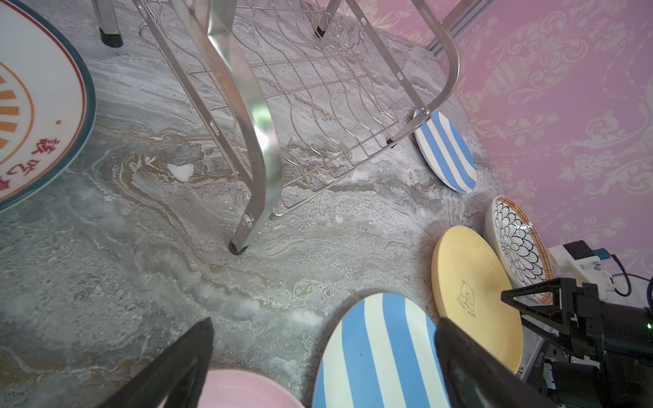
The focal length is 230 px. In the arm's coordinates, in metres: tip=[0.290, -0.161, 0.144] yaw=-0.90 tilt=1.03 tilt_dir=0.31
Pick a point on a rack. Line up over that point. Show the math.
Rack: at (265, 149)
Spot straight below the gripper: (245, 326)
Gap right in the image ~ -0.034 m, after correcting for the viewing angle (in raw pixels, the point is right of the landing spot)
Gap up in the image ~ 0.071 m
Image right, in the arm's axes = (cos(yaw), sin(yaw)) = (cos(-0.90), sin(-0.90)) = (0.622, -0.783)
Image up, in the arm's axes = (-sin(yaw), cos(yaw)) = (0.783, 0.622)
Move = gap right * image right + gap up * image up = -0.034 * (0.622, -0.783) + 0.071 * (0.783, 0.622) = (0.034, 0.071) m
New position = tip + move = (0.290, -0.161) + (0.034, 0.071) = (0.324, -0.090) m
Distance to move = sqrt(0.034**2 + 0.071**2) = 0.079 m
Lined up before the move (within 0.02 m)? 0.079 >= 0.02, so no
